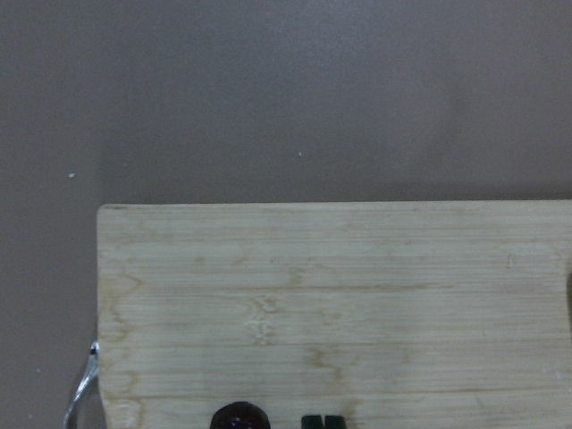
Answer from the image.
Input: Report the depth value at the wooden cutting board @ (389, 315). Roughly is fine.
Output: around 0.19m
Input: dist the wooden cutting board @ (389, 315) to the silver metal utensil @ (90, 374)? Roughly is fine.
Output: around 0.14m
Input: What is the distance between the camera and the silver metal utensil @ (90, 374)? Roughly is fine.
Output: around 0.20m
